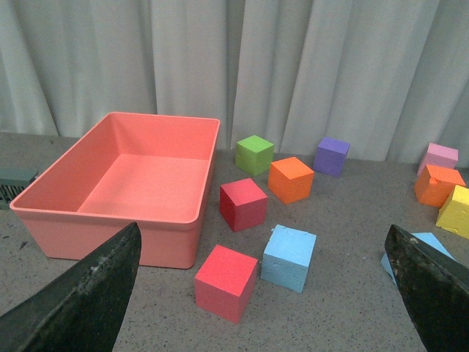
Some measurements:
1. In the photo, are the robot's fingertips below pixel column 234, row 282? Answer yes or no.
No
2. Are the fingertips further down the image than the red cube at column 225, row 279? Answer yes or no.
No
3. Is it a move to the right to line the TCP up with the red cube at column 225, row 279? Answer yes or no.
No
